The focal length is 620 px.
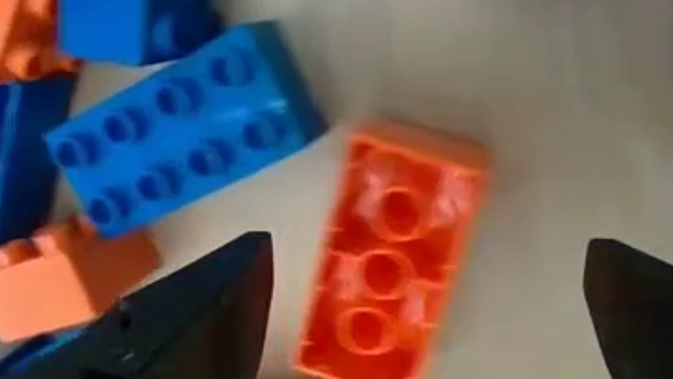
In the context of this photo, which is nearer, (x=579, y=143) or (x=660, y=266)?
(x=660, y=266)

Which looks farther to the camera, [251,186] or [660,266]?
[251,186]

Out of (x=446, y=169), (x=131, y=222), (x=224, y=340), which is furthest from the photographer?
(x=131, y=222)

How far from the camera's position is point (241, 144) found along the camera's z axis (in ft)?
0.475

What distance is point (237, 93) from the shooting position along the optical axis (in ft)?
0.465

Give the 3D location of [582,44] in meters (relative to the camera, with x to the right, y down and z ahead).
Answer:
(0.058, -0.034, 0.138)

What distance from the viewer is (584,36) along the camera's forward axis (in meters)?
0.137

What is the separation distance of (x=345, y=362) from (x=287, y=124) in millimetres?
59

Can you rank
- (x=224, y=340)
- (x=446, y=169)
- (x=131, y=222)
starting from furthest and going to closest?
1. (x=131, y=222)
2. (x=446, y=169)
3. (x=224, y=340)

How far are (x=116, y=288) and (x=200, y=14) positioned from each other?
7.6 cm

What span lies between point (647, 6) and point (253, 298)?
0.108 m

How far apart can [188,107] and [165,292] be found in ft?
0.228

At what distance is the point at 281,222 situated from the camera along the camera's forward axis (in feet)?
0.567

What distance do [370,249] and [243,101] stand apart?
45mm

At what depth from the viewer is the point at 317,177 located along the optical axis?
0.166m

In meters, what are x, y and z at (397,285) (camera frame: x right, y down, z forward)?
(0.014, 0.022, 0.142)

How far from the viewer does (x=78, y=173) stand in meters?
0.162

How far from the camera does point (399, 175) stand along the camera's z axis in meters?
0.137

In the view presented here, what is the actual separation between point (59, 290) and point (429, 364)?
0.330ft

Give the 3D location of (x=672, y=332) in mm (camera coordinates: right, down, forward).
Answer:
(46, 20, 81)

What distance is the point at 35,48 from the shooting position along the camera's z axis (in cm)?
15.0

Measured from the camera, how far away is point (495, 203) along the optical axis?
0.511 feet

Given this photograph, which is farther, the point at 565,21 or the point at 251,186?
the point at 251,186
